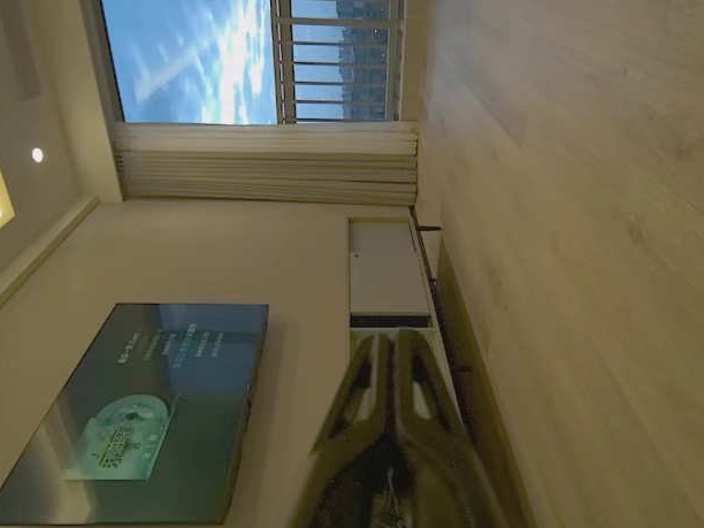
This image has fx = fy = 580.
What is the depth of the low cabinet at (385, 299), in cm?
234.1
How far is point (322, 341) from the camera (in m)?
2.677
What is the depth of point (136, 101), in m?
4.172
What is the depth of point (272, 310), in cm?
291.5
